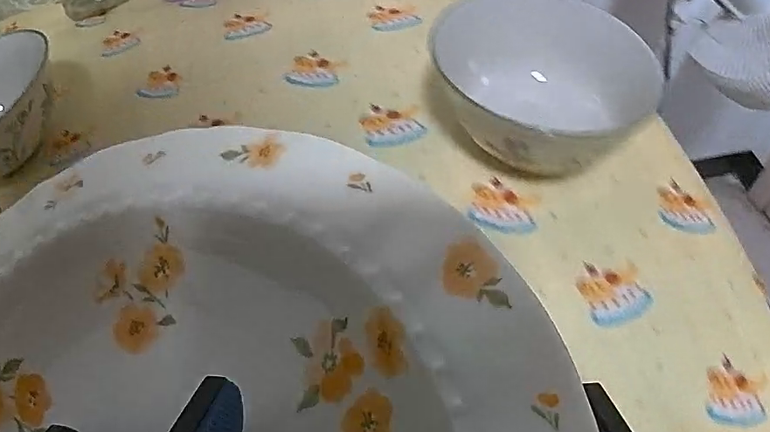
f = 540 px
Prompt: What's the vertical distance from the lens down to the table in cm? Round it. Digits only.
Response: 25

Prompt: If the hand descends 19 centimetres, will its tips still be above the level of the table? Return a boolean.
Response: False

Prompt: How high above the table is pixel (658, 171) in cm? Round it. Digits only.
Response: 0

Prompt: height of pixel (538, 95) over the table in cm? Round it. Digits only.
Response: 2

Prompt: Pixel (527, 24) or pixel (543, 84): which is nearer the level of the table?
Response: pixel (543, 84)

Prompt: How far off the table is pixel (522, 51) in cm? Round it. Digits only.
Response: 4

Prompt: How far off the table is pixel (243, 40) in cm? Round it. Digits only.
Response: 0

